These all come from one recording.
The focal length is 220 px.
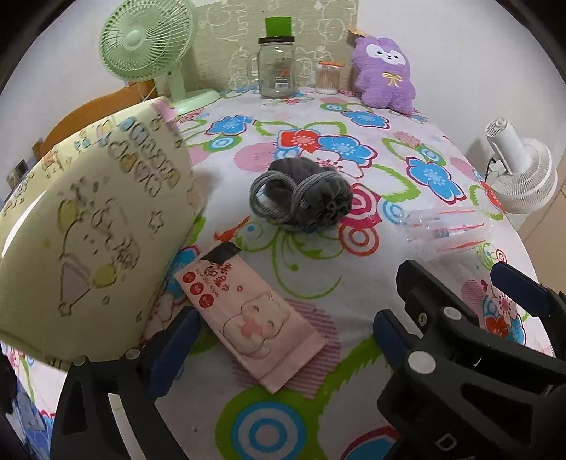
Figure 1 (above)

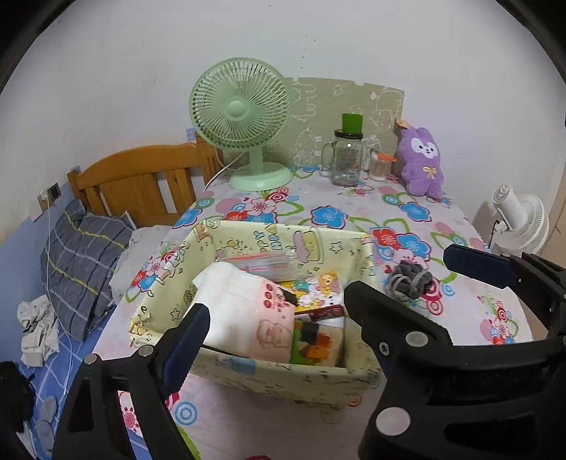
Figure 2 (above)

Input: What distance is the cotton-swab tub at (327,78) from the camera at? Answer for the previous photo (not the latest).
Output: 36.8 centimetres
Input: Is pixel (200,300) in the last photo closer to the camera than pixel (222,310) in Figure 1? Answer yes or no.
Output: no
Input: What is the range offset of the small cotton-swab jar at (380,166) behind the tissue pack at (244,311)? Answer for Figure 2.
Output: 35.0 centimetres
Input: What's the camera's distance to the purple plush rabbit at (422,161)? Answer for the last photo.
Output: 46.8 centimetres
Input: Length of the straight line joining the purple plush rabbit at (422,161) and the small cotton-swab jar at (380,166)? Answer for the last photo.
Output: 12.6 centimetres
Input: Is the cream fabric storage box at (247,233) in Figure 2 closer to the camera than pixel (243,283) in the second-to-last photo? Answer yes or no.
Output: no
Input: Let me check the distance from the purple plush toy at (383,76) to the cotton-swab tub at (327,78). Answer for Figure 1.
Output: 12.7 centimetres
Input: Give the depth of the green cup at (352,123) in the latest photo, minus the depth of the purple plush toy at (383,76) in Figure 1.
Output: 13.4 centimetres
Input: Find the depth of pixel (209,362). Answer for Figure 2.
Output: 12.8 centimetres
